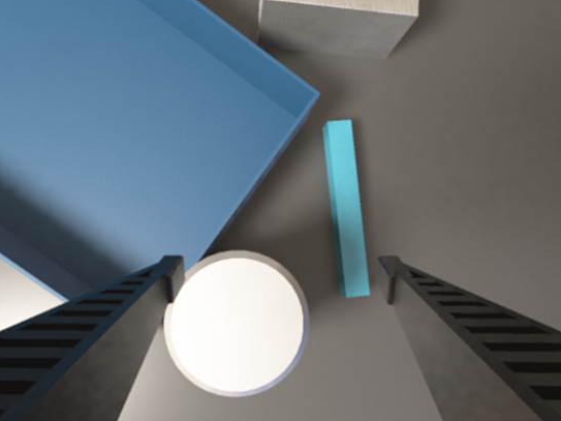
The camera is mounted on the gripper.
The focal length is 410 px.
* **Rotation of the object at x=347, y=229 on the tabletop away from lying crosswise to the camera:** 84°
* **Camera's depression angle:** 81°
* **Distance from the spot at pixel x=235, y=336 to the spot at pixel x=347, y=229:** 0.14 m
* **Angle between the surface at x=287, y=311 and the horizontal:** 0°
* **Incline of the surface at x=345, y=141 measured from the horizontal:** 0°
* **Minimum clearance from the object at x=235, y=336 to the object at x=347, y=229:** 0.05 m
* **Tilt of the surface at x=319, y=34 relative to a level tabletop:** 90°
